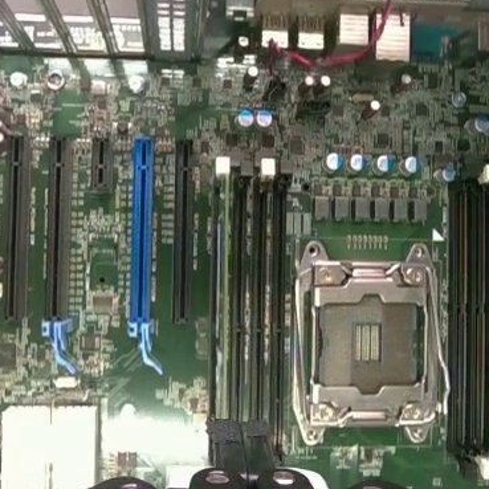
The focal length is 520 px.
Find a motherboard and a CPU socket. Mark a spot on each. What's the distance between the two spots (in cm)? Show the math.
Motherboard: pixel (159, 249), depth ≈ 26.5 cm
CPU socket: pixel (369, 365), depth ≈ 26.9 cm
Difference across the image ≈ 12.3 cm
Depth difference = 26.9 - 26.5 = 0.4 cm
Distance = √(difference across the image² + depth difference²) = √(12.3² + 0.4²) = 12.3 cm
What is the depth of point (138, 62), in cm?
26.8
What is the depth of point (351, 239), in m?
0.27
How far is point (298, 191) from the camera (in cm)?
27.1
